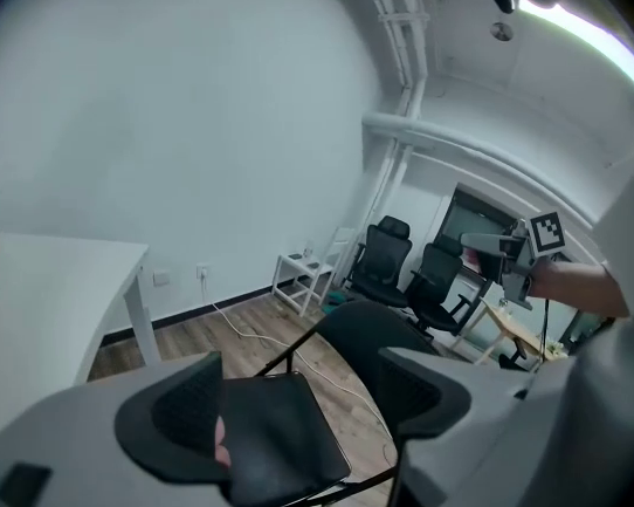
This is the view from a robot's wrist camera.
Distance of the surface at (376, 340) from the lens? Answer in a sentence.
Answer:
The camera is separated from the surface at (376, 340) by 412 mm.
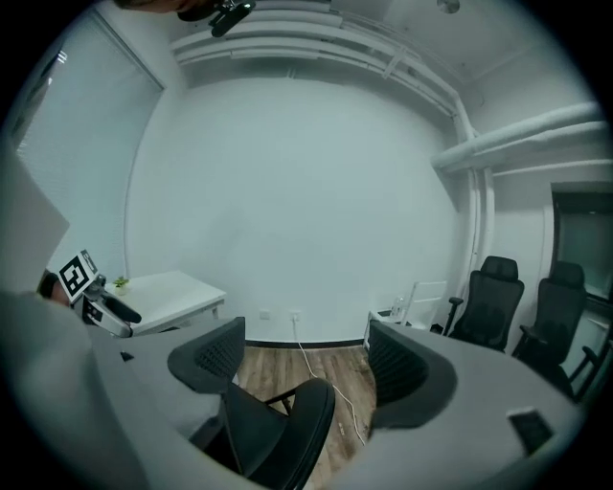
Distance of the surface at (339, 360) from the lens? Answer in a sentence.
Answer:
The camera is separated from the surface at (339, 360) by 1096 mm.
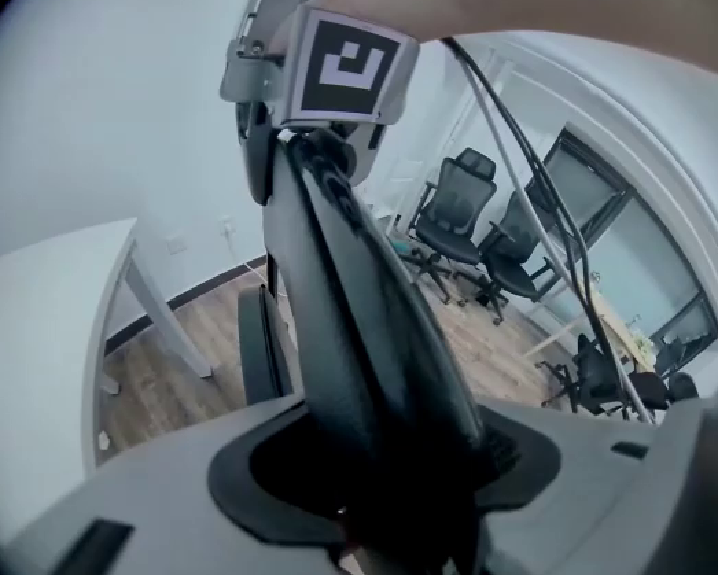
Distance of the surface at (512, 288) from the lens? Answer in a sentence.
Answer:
The camera is separated from the surface at (512, 288) by 1343 mm.
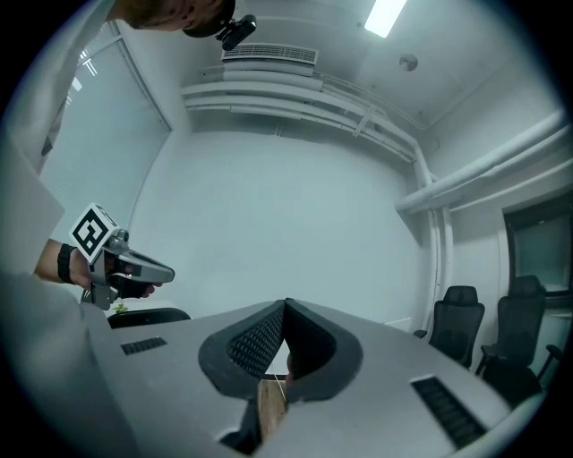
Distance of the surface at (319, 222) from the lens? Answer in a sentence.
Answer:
The camera is separated from the surface at (319, 222) by 1283 mm.
